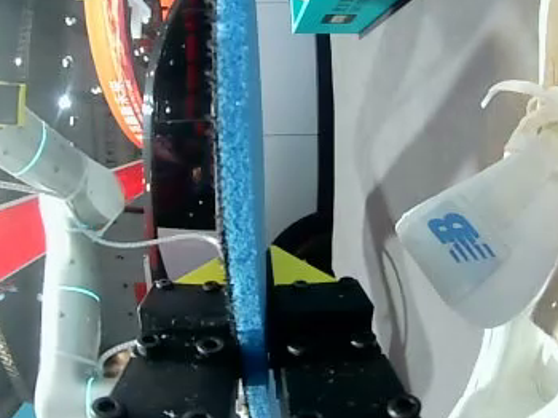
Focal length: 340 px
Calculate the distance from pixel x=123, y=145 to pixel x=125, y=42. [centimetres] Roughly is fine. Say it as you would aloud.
two hundred one centimetres
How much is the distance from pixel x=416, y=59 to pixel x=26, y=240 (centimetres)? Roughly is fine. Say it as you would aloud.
six hundred six centimetres
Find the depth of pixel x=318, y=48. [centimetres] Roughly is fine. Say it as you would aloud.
two hundred forty-one centimetres
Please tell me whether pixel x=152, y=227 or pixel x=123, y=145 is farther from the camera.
pixel x=123, y=145
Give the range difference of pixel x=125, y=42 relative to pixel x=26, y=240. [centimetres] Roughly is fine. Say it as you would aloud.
seventy-five centimetres
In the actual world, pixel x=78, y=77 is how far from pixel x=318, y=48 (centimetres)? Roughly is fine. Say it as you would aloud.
five hundred twenty-eight centimetres
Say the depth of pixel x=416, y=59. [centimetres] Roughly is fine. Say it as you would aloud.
forty centimetres
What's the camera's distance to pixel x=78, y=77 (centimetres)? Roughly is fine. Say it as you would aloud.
five hundred thirty-six centimetres
